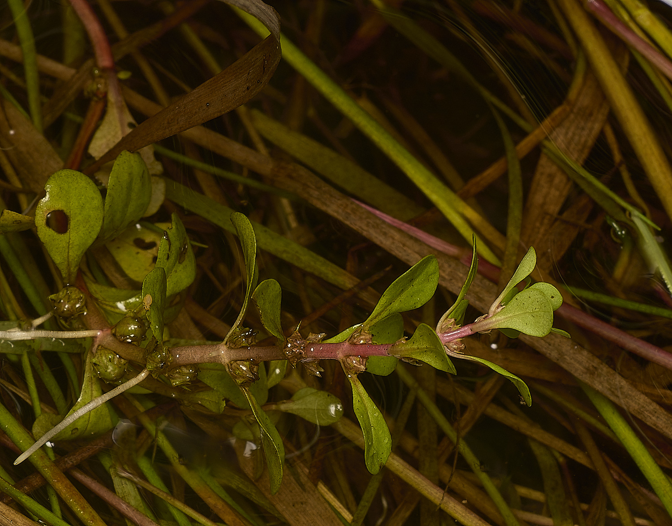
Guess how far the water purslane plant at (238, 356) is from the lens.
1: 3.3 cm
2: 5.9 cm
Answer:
2
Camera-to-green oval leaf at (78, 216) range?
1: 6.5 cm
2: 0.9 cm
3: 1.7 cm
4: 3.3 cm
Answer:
1
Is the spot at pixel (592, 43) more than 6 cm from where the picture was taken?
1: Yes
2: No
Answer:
1
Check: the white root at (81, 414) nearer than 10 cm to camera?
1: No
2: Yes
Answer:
2
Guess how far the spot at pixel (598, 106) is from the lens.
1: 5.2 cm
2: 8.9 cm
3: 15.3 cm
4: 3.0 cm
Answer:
2
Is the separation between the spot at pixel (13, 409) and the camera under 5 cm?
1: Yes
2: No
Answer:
2
